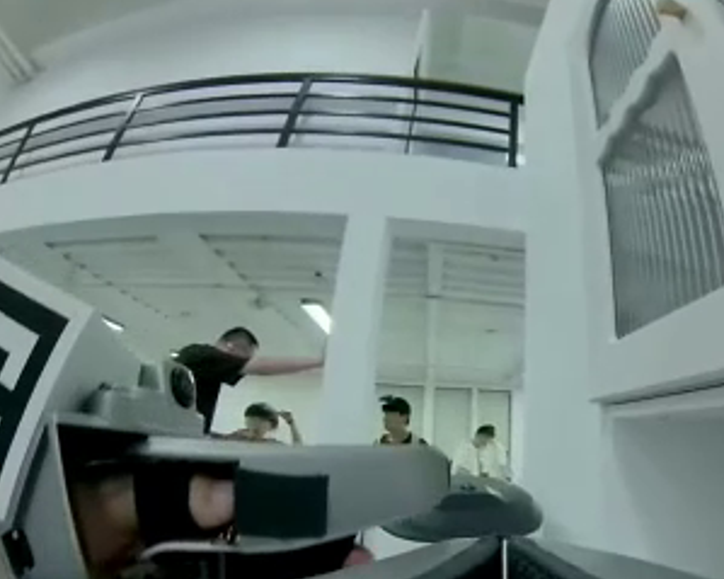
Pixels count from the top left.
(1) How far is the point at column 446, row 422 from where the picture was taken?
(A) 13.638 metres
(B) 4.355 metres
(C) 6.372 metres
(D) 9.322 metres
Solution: (B)
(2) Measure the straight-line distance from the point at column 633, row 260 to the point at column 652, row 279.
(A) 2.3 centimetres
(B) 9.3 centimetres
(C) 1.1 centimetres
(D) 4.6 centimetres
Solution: (D)
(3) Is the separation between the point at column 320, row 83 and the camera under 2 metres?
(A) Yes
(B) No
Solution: (B)
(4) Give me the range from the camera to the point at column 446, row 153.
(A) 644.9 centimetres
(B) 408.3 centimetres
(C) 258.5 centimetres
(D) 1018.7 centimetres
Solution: (C)
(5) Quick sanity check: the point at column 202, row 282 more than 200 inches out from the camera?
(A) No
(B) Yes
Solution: (A)
